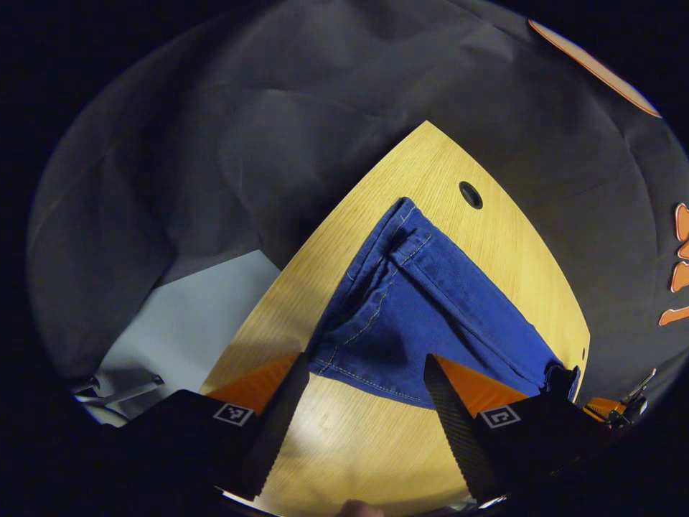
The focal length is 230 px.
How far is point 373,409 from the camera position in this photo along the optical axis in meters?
0.140

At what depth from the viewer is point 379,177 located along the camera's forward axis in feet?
0.768

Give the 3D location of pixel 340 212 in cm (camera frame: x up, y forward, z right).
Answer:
(4.6, 19.9, -0.4)

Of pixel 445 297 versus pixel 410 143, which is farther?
pixel 410 143

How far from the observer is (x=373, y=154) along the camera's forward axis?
388 mm

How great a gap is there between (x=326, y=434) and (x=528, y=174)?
514mm

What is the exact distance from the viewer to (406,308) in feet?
0.587

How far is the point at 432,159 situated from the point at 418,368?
30.3cm

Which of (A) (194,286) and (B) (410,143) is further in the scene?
(A) (194,286)

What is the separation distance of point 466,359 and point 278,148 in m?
0.439

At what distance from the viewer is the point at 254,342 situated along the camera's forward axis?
133 millimetres

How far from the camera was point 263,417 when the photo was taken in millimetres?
66

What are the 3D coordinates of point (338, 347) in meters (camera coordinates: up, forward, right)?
(-0.068, 0.146, -0.005)

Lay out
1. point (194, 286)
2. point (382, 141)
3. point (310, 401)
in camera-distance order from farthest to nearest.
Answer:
1. point (194, 286)
2. point (382, 141)
3. point (310, 401)

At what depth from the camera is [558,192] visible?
0.277m

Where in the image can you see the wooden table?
(354, 459)

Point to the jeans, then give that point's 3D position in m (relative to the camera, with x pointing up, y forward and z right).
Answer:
(425,301), at (-0.043, 0.188, 0.071)

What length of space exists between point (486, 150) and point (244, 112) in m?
0.419

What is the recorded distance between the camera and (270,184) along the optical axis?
0.416 meters
